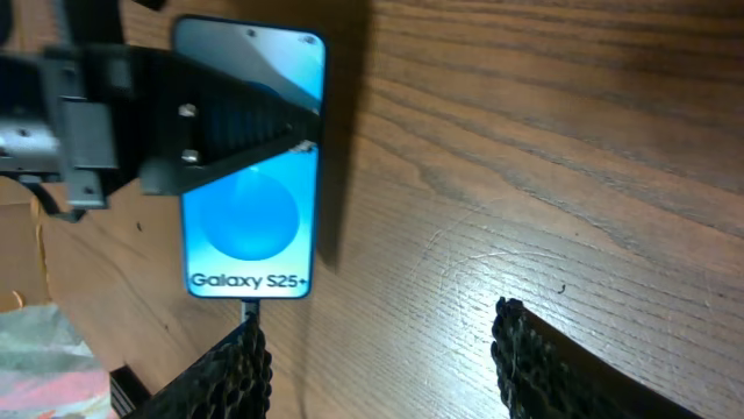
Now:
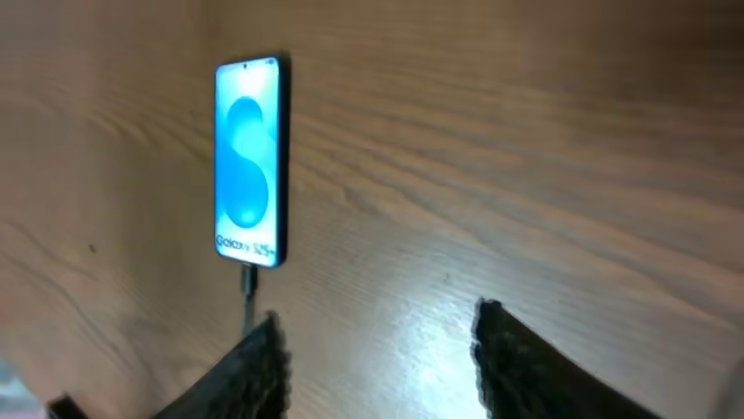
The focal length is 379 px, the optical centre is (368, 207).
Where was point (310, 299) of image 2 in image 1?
[374, 296]
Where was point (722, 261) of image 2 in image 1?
out of view
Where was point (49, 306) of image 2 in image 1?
[105, 280]
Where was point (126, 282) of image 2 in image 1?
[173, 262]
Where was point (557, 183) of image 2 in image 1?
out of view
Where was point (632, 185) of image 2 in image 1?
out of view
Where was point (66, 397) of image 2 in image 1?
[127, 368]
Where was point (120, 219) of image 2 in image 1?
[165, 197]
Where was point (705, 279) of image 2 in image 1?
out of view
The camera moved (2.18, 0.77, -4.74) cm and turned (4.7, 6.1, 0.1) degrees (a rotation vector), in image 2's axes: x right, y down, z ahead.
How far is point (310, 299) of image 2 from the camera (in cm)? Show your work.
Same point in image 1: (374, 296)
Lens distortion: small
Corrected for the turn = (374, 296) rotated by (-4.7, -6.1, -0.1) degrees = (333, 330)
Parallax in y = 330 − 299 = 31 px
Pixels from centre = 330 − 207 = 123 px
Depth = (focal length × move down − pixels from centre × move ahead) ÷ parallax = (379 × 0.77 − 123 × (-4.74)) ÷ 31 = (291.83 − (-583.02)) ÷ 31 = 874.85 ÷ 31 = 28.2 cm
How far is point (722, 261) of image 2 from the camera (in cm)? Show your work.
Same point in image 1: out of view, so can't triangulate
Depth by eye ≈ 16.1 cm
